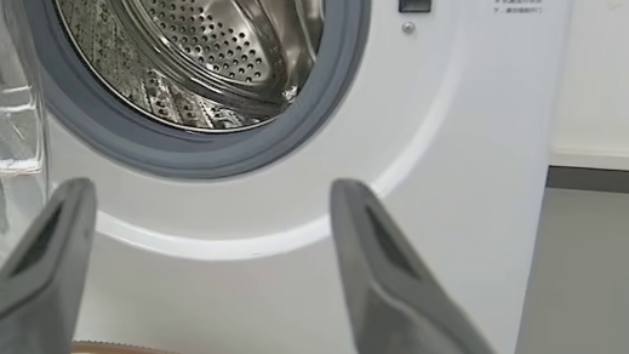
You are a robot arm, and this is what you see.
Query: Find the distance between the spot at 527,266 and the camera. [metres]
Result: roughly 0.517 metres
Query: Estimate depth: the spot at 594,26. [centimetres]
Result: roughly 99.1 centimetres
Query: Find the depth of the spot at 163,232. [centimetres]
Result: roughly 59.5 centimetres
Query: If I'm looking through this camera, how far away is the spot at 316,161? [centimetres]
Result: roughly 52.5 centimetres
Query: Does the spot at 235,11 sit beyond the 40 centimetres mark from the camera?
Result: yes
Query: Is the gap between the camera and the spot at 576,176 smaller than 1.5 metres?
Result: yes
